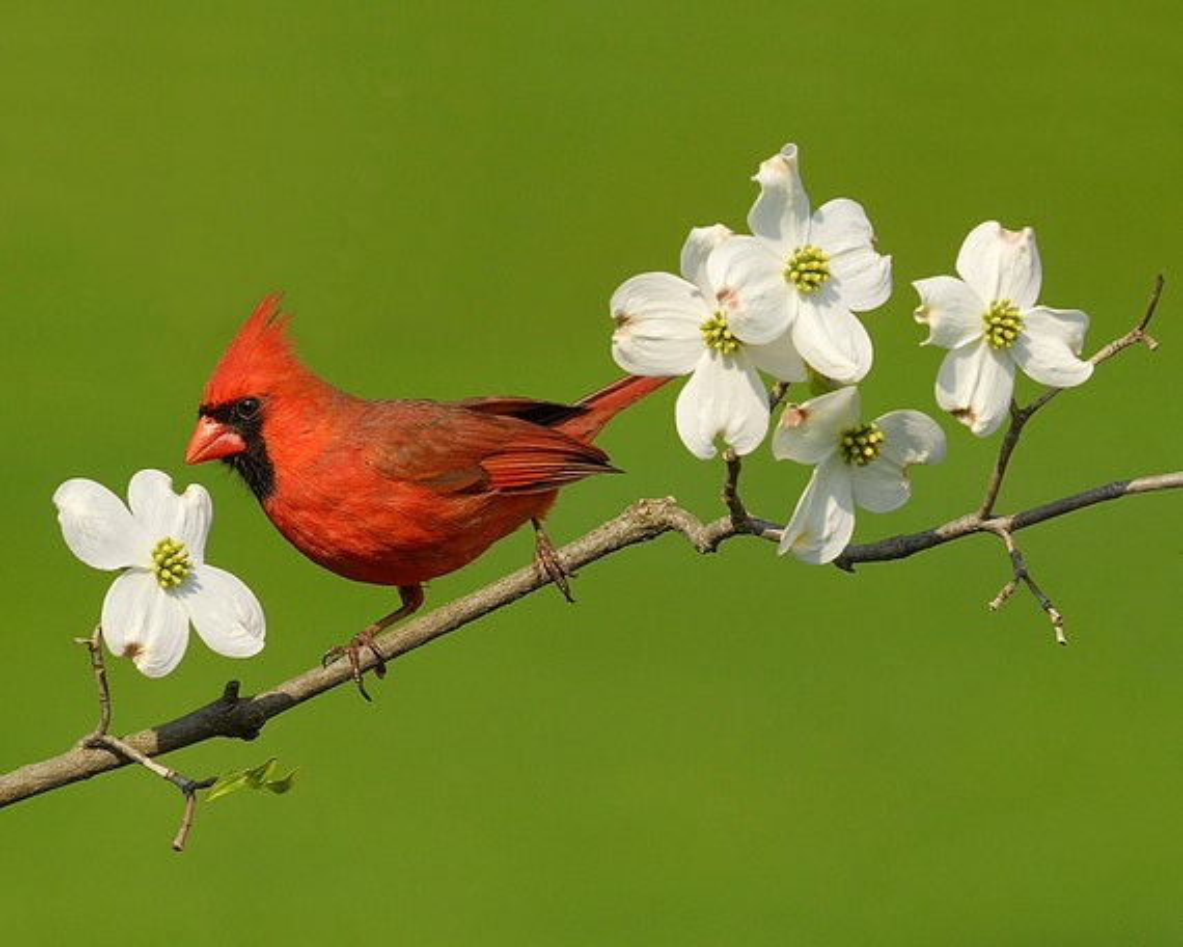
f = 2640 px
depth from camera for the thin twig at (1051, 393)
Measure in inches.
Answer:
36.3 in.
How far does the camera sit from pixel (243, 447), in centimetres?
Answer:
116.1 cm.
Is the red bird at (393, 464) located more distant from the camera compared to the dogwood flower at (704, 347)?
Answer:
Yes.
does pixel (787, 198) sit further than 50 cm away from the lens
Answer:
Yes.
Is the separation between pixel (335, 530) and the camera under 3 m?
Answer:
Yes.
